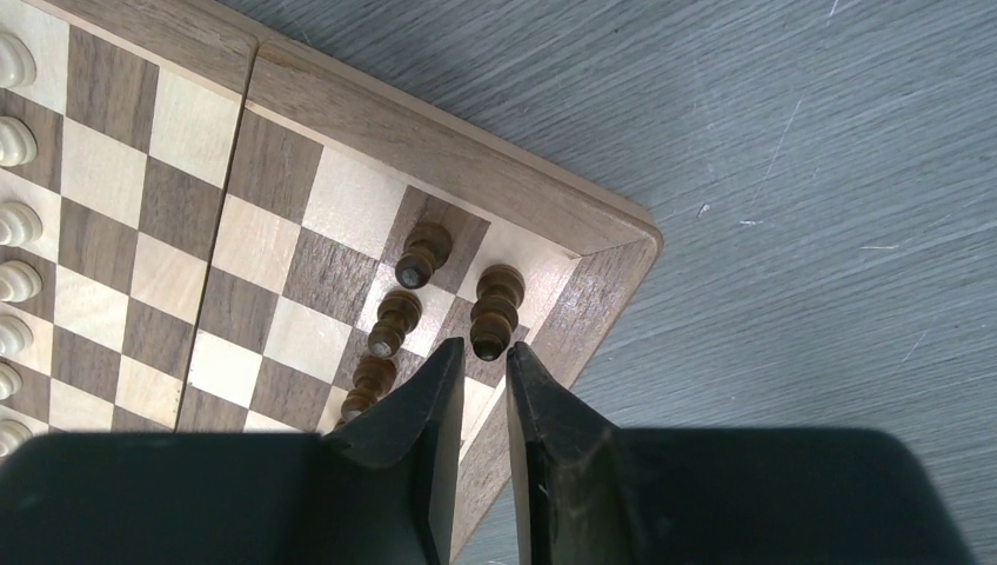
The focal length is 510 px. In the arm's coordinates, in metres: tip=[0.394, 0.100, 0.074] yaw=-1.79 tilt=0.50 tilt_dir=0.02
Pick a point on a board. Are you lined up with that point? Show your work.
Board: at (129, 105)
Going straight down, the gripper lands at: (481, 350)
Gap right in the picture ≈ -0.121 m
Gap up in the picture ≈ 0.066 m
Picture right, in the arm's axes = (cos(yaw), sin(yaw)) = (cos(-1.79), sin(-1.79)) = (-0.217, -0.976)
Picture up, in the arm's axes = (-sin(yaw), cos(yaw)) = (0.976, -0.217)
Move = gap right × picture right + gap up × picture up = -0.121 × (-0.217, -0.976) + 0.066 × (0.976, -0.217) = (0.091, 0.104) m
Target = tip + move = (0.394, 0.100) + (0.091, 0.104) = (0.485, 0.204) m
Distance to move = √(0.091² + 0.104²) = 0.138 m
Lined up (within 0.02 m)? 0.138 ≥ 0.02, so no
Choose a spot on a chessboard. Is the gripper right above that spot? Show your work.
Chessboard: at (236, 177)
Going straight down, the gripper lands at: (481, 350)
Gap right in the picture ≈ -0.088 m
Gap up in the picture ≈ 0.043 m
Picture right, in the arm's axes = (cos(yaw), sin(yaw)) = (cos(-1.79), sin(-1.79)) = (-0.217, -0.976)
Picture up, in the arm's axes = (-sin(yaw), cos(yaw)) = (0.976, -0.217)
Move = gap right × picture right + gap up × picture up = -0.088 × (-0.217, -0.976) + 0.043 × (0.976, -0.217) = (0.061, 0.077) m
Target = tip + move = (0.394, 0.100) + (0.061, 0.077) = (0.455, 0.177) m
Distance to move = √(0.061² + 0.077²) = 0.098 m
Lined up (within 0.02 m)? 0.098 ≥ 0.02, so no
